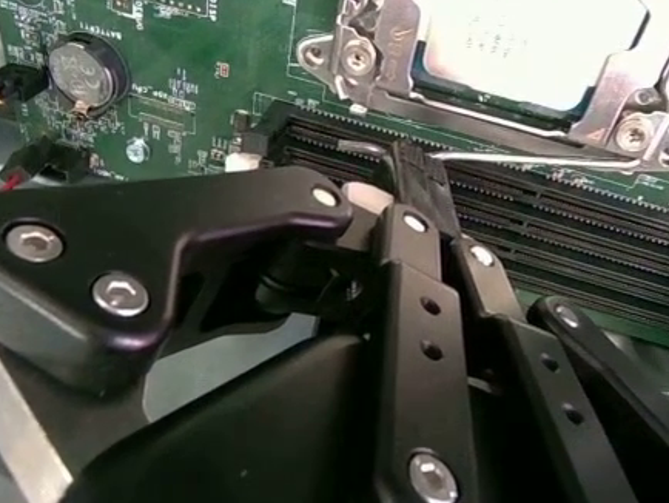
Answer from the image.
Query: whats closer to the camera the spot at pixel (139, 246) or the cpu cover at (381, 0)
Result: The spot at pixel (139, 246).
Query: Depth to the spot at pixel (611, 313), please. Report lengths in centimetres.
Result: 18.2 cm.
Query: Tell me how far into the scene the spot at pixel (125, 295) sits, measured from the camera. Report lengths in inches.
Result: 2.9 in.
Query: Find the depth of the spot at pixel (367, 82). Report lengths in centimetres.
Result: 15.4 cm.
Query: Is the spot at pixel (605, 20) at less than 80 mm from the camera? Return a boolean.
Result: False
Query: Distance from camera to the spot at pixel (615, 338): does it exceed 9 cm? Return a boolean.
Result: True
